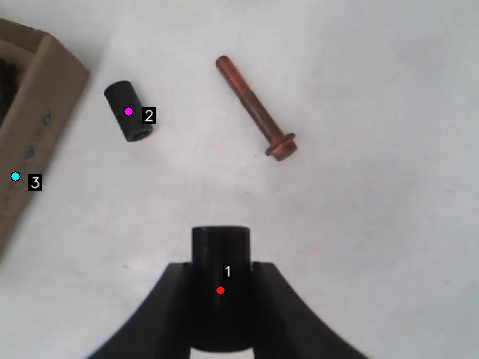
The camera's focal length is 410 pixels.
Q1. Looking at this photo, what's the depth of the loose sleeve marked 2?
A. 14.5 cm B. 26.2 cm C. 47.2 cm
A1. B

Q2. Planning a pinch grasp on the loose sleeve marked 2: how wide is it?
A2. 1.9 cm

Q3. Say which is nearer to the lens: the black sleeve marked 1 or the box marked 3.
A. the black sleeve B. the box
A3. A

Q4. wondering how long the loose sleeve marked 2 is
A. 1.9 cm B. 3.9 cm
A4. B

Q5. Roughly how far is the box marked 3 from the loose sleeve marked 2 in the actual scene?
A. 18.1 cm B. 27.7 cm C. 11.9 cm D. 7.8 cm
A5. D

